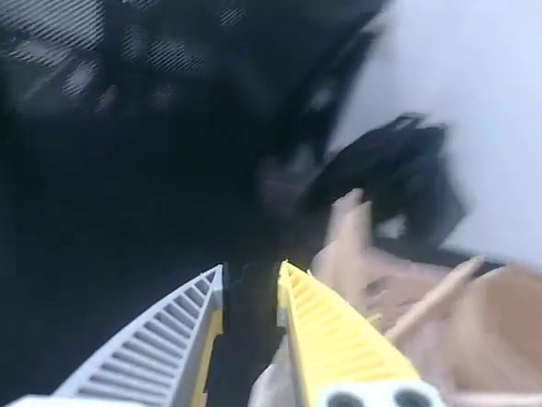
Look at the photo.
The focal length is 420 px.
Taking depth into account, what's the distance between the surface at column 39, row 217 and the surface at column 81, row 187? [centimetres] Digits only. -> 5.1
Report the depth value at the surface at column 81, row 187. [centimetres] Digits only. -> 40.8
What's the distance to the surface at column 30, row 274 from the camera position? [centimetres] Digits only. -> 33.0
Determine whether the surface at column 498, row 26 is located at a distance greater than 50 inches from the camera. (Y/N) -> N.
